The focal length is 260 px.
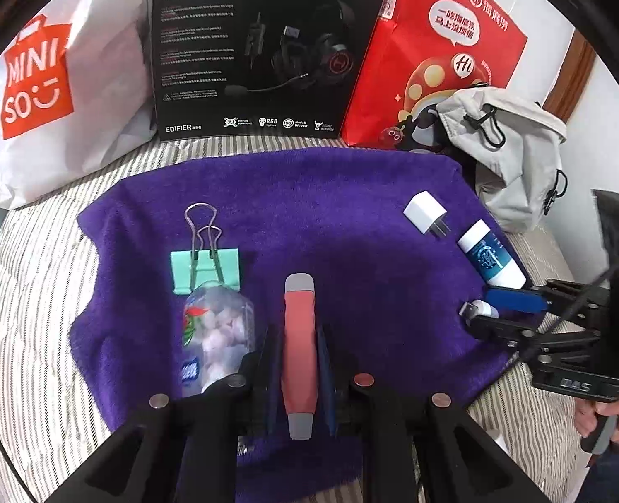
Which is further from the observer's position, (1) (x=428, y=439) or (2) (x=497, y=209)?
(2) (x=497, y=209)

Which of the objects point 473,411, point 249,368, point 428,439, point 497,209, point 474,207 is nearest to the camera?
point 428,439

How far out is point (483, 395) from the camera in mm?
145

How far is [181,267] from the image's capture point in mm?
135

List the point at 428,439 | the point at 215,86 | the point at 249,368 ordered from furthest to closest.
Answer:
the point at 215,86 → the point at 249,368 → the point at 428,439

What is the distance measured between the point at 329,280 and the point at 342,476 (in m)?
0.12

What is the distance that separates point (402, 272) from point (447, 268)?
0.174 feet

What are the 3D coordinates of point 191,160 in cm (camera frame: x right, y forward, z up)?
(-8.5, 16.4, 6.8)

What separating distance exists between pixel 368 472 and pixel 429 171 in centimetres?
28.2

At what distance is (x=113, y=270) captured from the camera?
108mm

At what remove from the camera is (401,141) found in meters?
0.29

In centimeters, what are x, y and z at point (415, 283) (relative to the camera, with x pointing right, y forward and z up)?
(8.2, 18.5, -2.4)

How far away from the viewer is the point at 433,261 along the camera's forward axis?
0.20 meters

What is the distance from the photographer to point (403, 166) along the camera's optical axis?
23.9cm

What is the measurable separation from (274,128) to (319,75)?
0.08 meters

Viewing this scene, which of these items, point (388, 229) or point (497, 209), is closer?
point (388, 229)

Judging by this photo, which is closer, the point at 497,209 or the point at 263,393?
the point at 263,393

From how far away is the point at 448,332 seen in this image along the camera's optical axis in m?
0.17

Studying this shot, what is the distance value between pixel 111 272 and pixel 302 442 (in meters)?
0.14

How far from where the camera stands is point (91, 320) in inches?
3.37

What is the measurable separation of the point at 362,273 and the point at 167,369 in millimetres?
141

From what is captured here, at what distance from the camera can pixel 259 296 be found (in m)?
0.15

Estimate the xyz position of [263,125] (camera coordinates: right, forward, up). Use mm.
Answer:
(-49, 254, 141)
